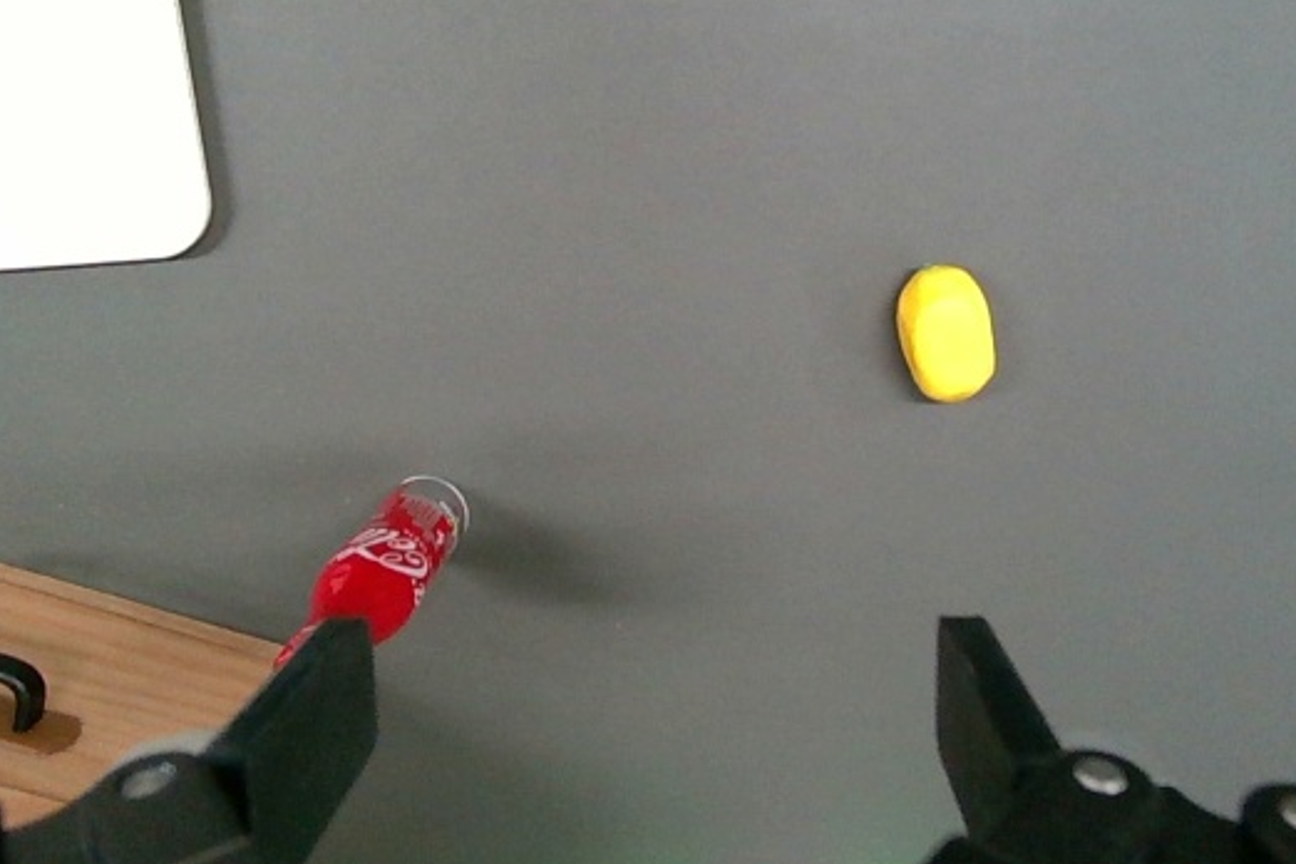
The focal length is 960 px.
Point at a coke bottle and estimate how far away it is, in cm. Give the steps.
Position in the image: (381, 572)
Endpoints: (340, 552), (410, 615)
Apparent size = sqrt((410 - 340)**2 + (615 - 552)**2) = 94 px
Real size ~ 5.1 cm
Distance from the camera = focal length * real size / apparent size = 960 * 5.1 / 94 = 52.1 cm
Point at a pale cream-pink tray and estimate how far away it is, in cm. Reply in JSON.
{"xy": [33, 23], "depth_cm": 55.1}
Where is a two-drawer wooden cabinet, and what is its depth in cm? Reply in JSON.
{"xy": [50, 666], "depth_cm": 53.9}
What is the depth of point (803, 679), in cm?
62.9
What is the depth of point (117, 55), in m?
0.555
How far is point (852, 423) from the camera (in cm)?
59.7
